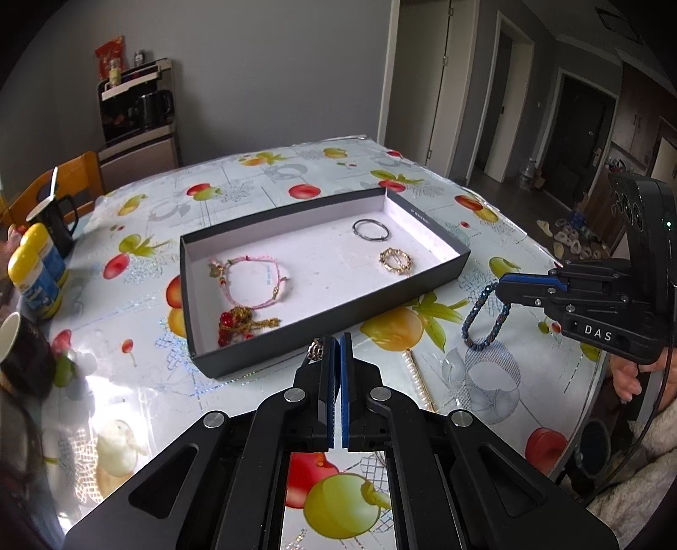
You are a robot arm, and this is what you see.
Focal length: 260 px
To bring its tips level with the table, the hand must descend 8 centimetres.
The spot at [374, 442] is 12 centimetres above the table.
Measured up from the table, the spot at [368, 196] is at 3 centimetres.
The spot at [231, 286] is 0 centimetres above the table.
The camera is 20 centimetres above the table.
